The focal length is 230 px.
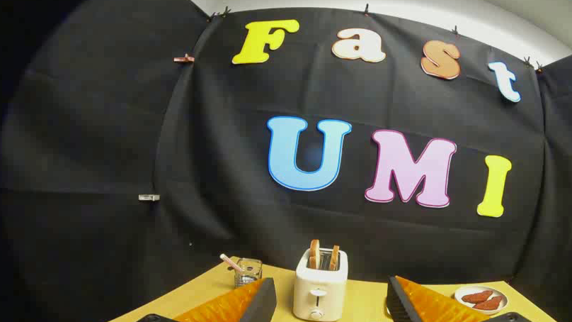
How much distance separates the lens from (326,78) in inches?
35.52

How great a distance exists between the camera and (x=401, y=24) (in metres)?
0.913

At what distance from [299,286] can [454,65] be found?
1.237m

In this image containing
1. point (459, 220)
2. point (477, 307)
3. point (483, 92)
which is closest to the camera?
point (477, 307)

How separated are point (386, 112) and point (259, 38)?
743 mm

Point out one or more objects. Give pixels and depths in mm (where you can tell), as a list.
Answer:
- small clear glass cup [248,271]
- white plate [481,299]: 391 mm
- cream toaster [320,292]: 411 mm

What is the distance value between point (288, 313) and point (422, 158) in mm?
759

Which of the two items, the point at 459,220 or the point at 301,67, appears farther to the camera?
the point at 301,67

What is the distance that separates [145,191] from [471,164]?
1.371m

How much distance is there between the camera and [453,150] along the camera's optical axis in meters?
0.749

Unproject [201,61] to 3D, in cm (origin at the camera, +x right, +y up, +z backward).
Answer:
(-45.3, 57.6, -102.2)

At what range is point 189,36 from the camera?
100.4 cm

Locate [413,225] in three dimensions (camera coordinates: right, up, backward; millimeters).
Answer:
(463, -271, -730)

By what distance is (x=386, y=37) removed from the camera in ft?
2.980

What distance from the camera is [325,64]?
0.917m

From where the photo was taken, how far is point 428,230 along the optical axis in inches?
28.19

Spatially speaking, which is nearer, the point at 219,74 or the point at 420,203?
the point at 420,203

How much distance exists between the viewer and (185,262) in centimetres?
84.9
